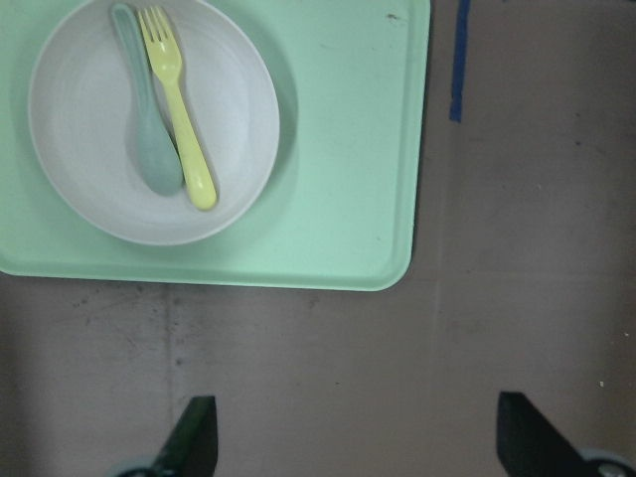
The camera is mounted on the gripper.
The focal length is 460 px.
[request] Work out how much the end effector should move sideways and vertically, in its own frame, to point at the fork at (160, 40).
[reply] left 13.9 cm, up 19.6 cm
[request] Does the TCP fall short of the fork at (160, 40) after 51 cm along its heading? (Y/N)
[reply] N
